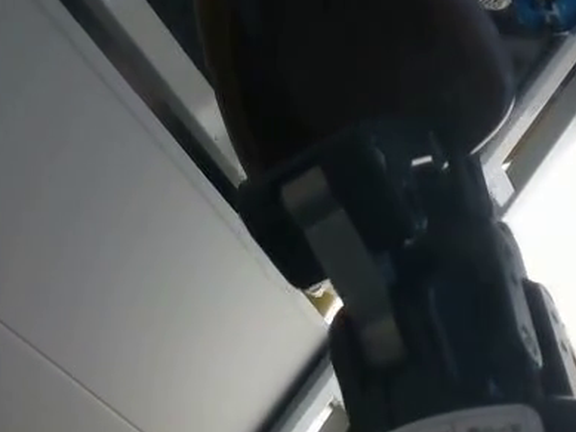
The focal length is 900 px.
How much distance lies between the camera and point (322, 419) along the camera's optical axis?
197.5cm

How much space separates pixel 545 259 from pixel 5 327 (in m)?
1.33

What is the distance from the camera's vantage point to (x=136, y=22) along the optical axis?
2.01 m

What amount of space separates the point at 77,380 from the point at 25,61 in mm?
536

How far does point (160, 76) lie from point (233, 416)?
805mm

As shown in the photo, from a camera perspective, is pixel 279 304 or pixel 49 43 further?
pixel 279 304

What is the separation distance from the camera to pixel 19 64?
1.35 meters

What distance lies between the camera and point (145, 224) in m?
1.56

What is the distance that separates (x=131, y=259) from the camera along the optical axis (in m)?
1.55

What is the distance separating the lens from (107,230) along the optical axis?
150.6 cm

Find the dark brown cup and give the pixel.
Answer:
(338,39)

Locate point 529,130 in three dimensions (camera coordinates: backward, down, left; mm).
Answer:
(-2329, -219, -622)

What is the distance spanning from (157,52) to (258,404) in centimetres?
82.4

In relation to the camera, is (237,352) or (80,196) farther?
(237,352)

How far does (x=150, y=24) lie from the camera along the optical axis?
6.691 feet

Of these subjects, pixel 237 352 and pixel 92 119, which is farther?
pixel 237 352

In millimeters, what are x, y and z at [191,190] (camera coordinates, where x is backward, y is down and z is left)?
(-1627, -46, 173)

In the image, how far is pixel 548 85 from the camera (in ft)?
7.09
